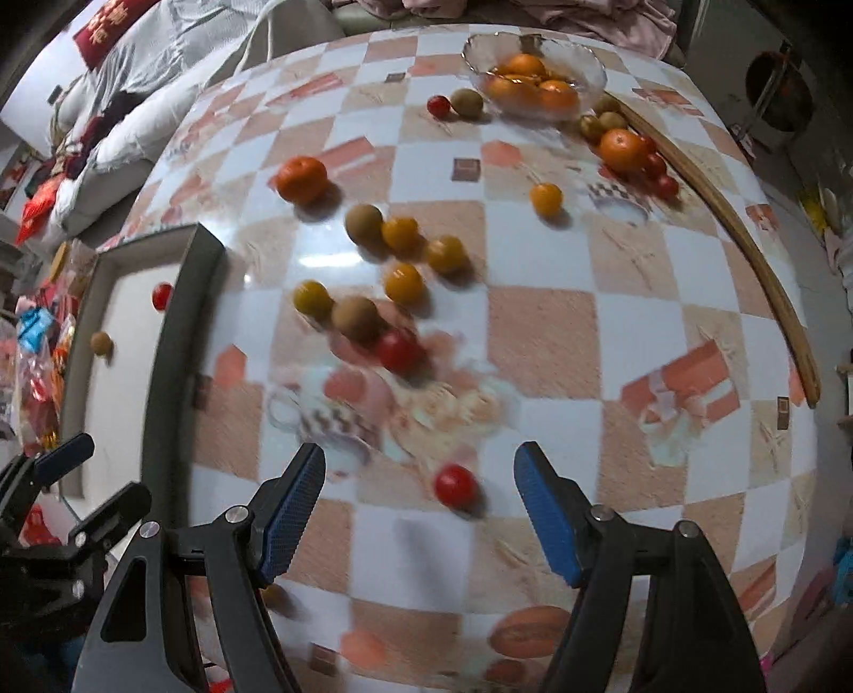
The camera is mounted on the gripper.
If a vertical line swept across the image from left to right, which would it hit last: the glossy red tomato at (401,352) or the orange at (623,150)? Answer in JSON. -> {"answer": "the orange"}
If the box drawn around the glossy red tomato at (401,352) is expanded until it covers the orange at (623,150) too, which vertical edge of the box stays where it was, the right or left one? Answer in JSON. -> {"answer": "left"}
